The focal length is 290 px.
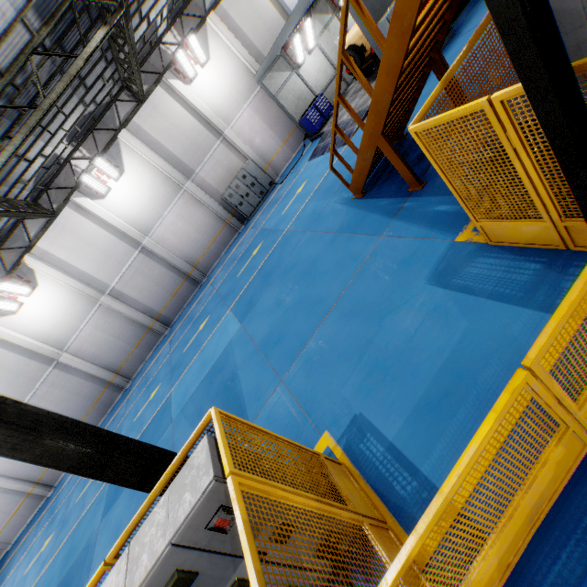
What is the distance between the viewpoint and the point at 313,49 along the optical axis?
16484mm

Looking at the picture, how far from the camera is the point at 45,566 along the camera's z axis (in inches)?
450

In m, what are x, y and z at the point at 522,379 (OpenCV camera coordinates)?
(1.50, 0.56, 1.93)

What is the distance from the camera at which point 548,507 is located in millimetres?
2545

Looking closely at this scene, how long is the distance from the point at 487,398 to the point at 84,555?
41.8ft

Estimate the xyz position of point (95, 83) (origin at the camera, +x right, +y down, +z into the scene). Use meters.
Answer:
(-8.47, -8.98, 12.58)

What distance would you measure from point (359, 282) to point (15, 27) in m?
10.7

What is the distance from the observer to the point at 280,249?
11.4 meters

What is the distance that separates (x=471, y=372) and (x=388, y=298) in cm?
208

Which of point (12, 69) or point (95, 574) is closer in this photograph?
point (95, 574)

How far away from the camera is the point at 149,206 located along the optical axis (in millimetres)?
16734

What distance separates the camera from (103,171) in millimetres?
15039

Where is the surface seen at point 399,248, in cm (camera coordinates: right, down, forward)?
(218, -93, 604)

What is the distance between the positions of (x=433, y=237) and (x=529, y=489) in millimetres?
4154

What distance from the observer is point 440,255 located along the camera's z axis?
5.10 metres

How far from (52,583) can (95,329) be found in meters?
11.0

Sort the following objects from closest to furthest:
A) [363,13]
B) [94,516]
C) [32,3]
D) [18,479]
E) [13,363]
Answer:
1. [363,13]
2. [32,3]
3. [94,516]
4. [13,363]
5. [18,479]

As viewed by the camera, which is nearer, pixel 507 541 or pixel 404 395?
pixel 507 541

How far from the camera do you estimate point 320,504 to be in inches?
113

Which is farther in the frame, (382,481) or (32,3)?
(32,3)

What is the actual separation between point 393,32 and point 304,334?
5.48 metres

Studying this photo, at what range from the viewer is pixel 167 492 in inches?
123

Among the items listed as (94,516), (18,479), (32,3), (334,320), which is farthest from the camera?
(18,479)
